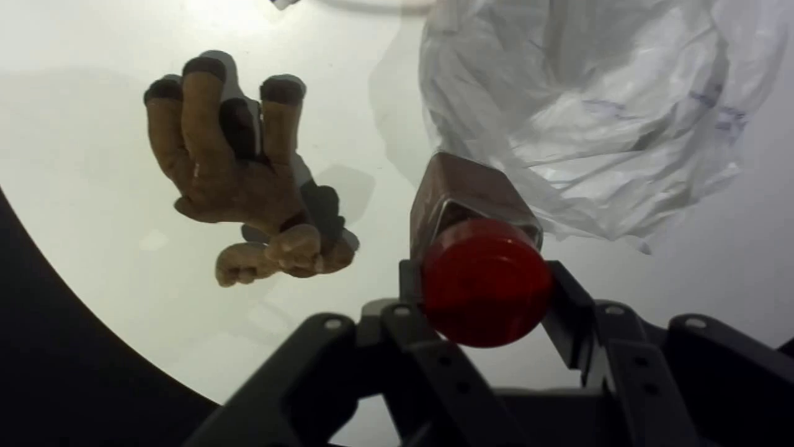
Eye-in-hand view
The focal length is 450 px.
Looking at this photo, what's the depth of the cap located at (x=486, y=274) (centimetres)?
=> 14
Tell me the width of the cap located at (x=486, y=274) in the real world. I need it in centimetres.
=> 4
